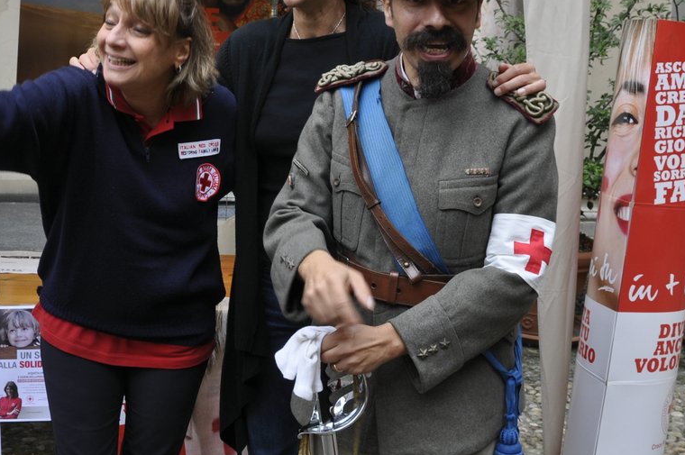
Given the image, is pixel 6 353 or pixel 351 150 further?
pixel 6 353

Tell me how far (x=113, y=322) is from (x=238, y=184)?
0.47 m

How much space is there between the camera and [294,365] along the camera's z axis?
7.13 feet

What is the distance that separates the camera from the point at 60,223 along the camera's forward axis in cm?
257

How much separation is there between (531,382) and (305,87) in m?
3.44

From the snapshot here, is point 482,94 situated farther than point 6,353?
No

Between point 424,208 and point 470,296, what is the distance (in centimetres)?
22

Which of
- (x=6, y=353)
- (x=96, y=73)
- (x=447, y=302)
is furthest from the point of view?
(x=6, y=353)

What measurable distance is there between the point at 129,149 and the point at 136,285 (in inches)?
13.0

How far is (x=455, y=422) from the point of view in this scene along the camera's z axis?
7.50 feet

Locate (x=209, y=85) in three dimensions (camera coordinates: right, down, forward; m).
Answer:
(-0.32, -0.34, 2.59)

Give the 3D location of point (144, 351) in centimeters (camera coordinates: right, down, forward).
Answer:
(-49, 31, 264)

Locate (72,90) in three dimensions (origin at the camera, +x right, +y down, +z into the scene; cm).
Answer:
(-63, -32, 250)

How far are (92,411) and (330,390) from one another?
0.67 metres

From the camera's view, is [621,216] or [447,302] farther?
[621,216]

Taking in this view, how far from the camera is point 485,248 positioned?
2.29 metres

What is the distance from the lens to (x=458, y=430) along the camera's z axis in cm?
229

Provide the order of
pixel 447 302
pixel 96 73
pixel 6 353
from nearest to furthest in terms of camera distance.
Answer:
pixel 447 302 → pixel 96 73 → pixel 6 353

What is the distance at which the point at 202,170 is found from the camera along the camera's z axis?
266cm

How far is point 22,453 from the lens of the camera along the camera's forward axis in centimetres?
427

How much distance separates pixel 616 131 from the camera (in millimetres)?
2868

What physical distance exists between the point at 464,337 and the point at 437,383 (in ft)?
0.38

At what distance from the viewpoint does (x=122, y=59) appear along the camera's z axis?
248 cm
